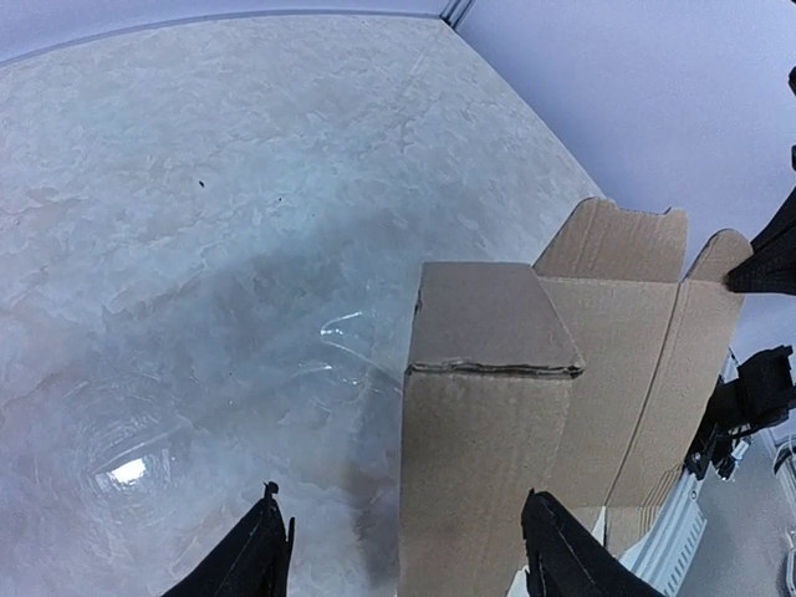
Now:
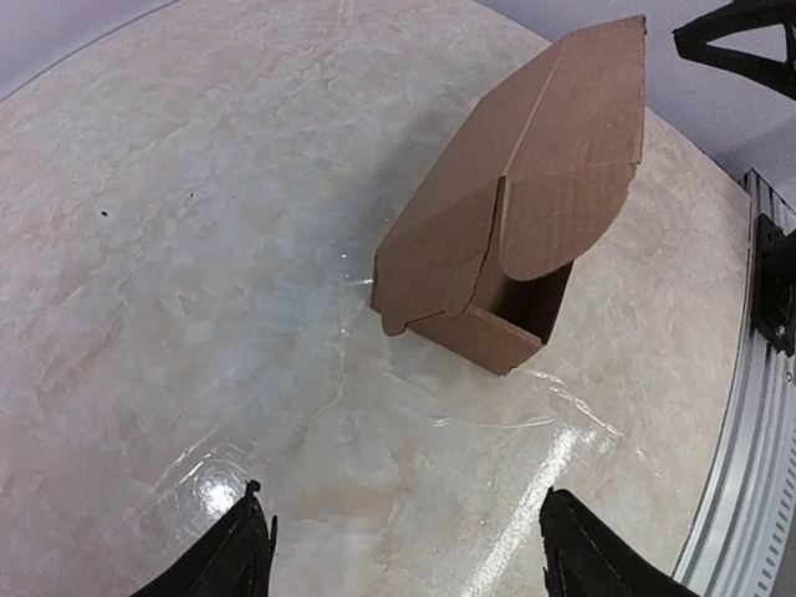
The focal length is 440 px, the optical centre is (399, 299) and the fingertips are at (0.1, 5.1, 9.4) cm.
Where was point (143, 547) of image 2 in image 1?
[168, 473]
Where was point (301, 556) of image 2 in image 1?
[298, 510]
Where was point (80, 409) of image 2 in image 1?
[141, 338]
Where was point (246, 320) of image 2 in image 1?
[304, 316]
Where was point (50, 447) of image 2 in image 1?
[103, 360]
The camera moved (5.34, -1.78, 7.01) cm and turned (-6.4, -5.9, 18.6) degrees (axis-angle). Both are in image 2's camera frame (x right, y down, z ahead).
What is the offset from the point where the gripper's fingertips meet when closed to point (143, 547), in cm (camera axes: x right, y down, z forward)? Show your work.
Match in image 1: (168, 473)
Lens distortion: too large to triangulate
Estimated depth ≈ 17.4 cm
Right of the camera ≈ -13.1 cm
Down from the camera ≈ 12.8 cm
From the fingertips = (right, down, depth) − fingertips = (-13.1, 12.8, 17.4) − (0.1, 5.1, 9.4) = (-13.2, 7.7, 8.0) cm
If I closed now, would that point be between the fingertips? no
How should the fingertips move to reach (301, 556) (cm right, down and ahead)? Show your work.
Match in image 1: (298, 510)
Lens distortion: too large to triangulate
Estimated depth ≈ 19.1 cm
Right of the camera ≈ -4.9 cm
Down from the camera ≈ 12.9 cm
From the fingertips = (right, down, depth) − fingertips = (-4.9, 12.9, 19.1) − (0.1, 5.1, 9.4) = (-5.0, 7.8, 9.7) cm
If I closed now, would that point be between the fingertips? no
